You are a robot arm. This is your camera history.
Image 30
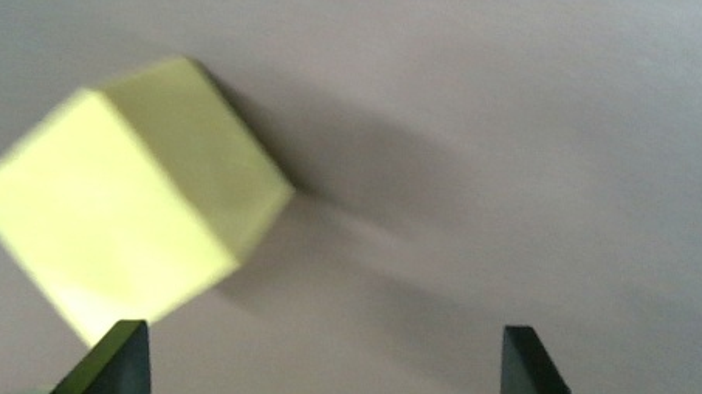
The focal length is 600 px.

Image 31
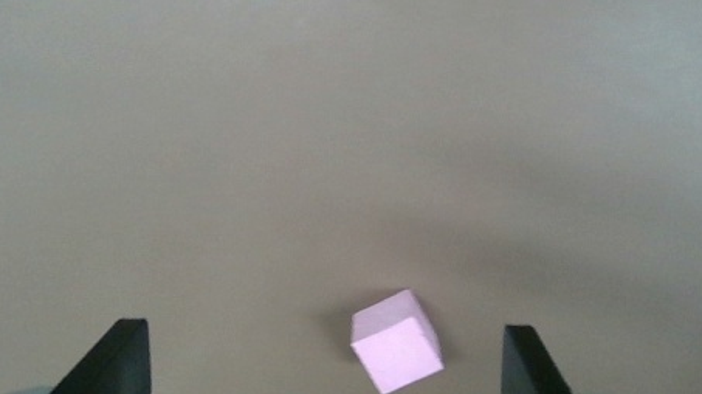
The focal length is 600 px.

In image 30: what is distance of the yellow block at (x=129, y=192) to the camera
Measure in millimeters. The depth is 170 millimetres.
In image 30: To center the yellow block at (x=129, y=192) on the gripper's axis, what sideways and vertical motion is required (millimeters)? About 56 millimetres left and 43 millimetres up.
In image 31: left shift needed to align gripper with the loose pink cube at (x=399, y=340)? No.
